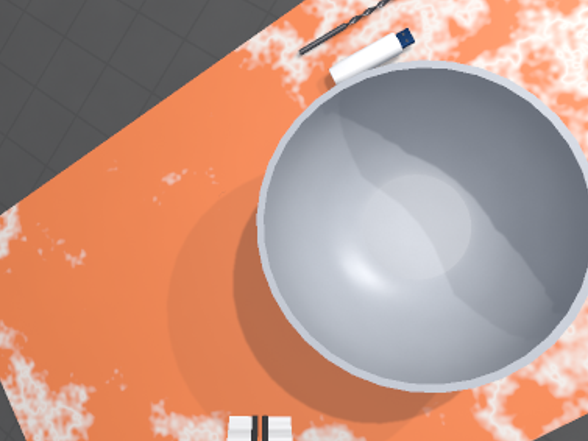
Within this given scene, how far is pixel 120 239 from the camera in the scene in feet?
0.953

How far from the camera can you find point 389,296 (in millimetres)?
253

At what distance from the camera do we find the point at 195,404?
27.7cm

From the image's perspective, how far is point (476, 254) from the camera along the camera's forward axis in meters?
0.247

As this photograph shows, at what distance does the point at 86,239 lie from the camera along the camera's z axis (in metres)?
0.295

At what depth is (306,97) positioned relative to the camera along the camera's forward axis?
272 mm

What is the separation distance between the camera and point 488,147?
237 millimetres

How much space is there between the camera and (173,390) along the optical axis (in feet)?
0.919

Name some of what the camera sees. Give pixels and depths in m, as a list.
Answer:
- plug (371,55): 0.258 m
- bowl (429,226): 0.253 m
